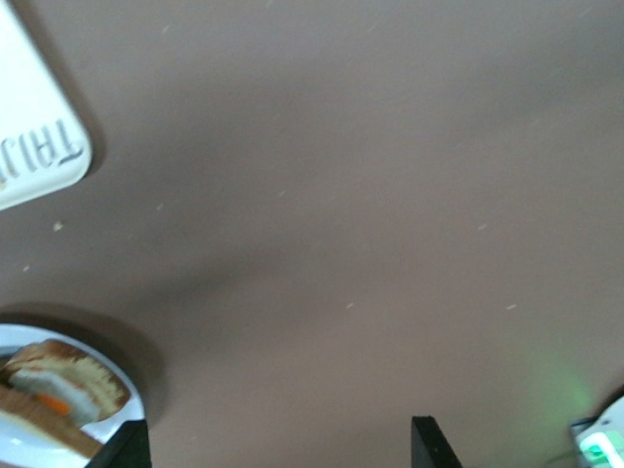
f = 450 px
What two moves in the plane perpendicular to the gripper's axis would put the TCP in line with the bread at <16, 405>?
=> 24.9 centimetres to the left, 9.2 centimetres down
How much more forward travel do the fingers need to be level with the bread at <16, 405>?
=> 22.0 centimetres
